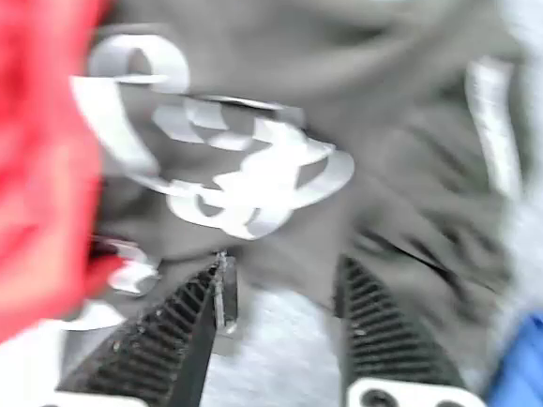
Measure how much further back the surface at (525,175) is relative to the surface at (196,123).
Answer: Around 3.7 centimeters deeper.
Measure how much further back the surface at (305,73) is relative to the surface at (68,385).
Answer: Around 13.5 centimeters deeper.
Need depth of the dark shirt at (385,103) from the camera.
Answer: The camera is 23.2 centimeters from the dark shirt at (385,103).
what is distance of the surface at (111,282) to the camera
Answer: I'd estimate 22.6 centimeters.
How far is the surface at (258,56) from where the picture was taken?
Answer: Roughly 20.8 centimeters from the viewpoint.
Tell me the distance between the camera and the surface at (181,259).
Answer: The surface at (181,259) sits about 23.2 centimeters away.
How far is the dark shirt at (385,103) to the surface at (258,56)?
Answer: Roughly 7.4 centimeters.
